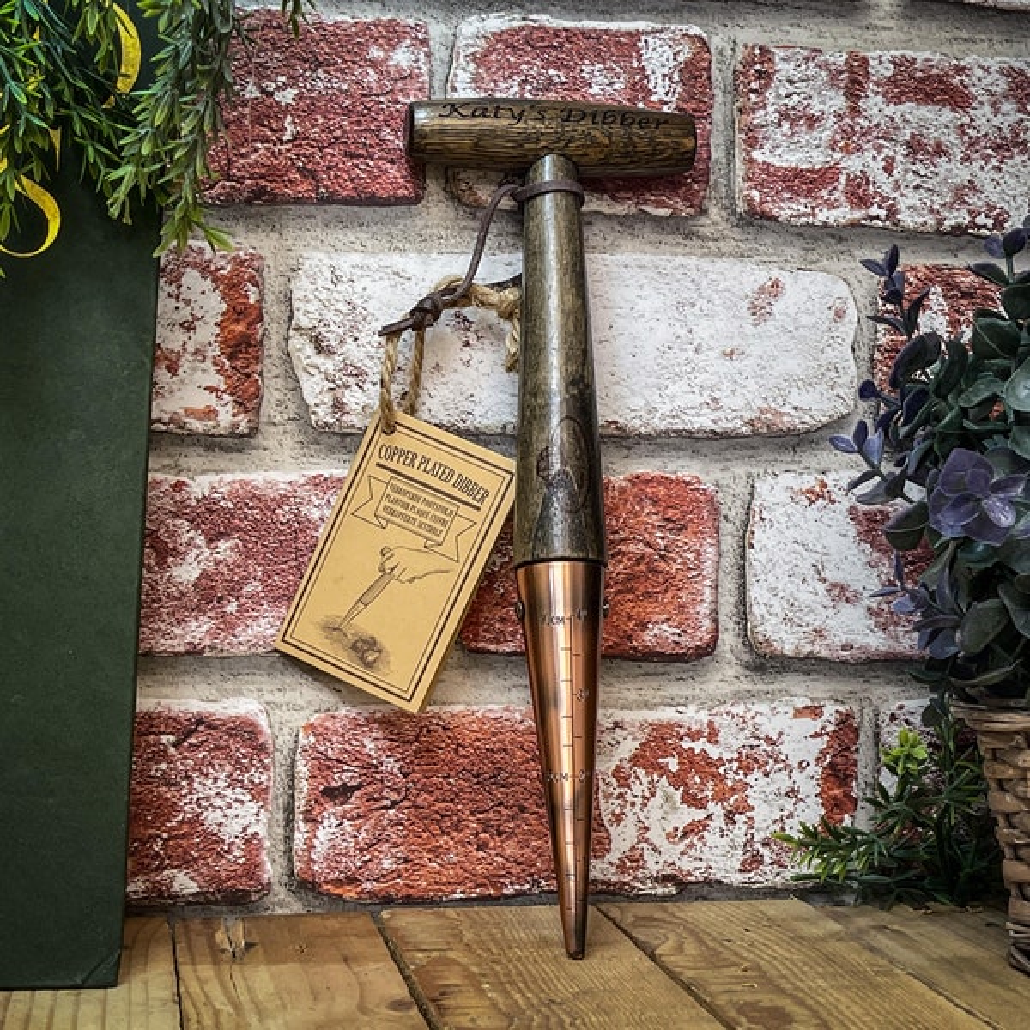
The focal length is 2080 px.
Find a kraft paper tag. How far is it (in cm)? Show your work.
Location: (400, 558)
Edge pixels: (349, 682), (452, 435)
Size in pixels = √((452 − 349)² + (682 − 435)²) = 268 px
Real size ≈ 9.0 cm
Distance from the camera = focal length × real size ÷ size in pixels = 2080 × 9.0 ÷ 268 = 69.9 cm
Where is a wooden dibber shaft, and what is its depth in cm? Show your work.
Location: (560, 421)
Edge pixels: (546, 105), (574, 957)
Size in pixels = √((574 − 546)² + (957 − 105)²) = 852 px
Real size ≈ 27.7 cm
Distance from the camera = focal length × real size ÷ size in pixels = 2080 × 27.7 ÷ 852 = 67.6 cm
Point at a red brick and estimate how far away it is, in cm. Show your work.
Location: (495, 799)
Edge pixels: (299, 814), (850, 778)
Size in pixels = √((850 − 299)² + (814 − 778)²) = 552 px
Real size ≈ 18.8 cm
Distance from the camera = focal length × real size ÷ size in pixels = 2080 × 18.8 ÷ 552 = 70.8 cm
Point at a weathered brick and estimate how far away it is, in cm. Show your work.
Location: (639, 347)
Edge pixels: (294, 337), (850, 352)
Size in pixels = √((850 − 294)² + (352 − 337)²) = 556 px
Real size ≈ 19.4 cm
Distance from the camera = focal length × real size ÷ size in pixels = 2080 × 19.4 ÷ 556 = 72.6 cm
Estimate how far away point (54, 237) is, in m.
0.645
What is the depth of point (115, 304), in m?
0.646
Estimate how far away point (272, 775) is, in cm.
69.9
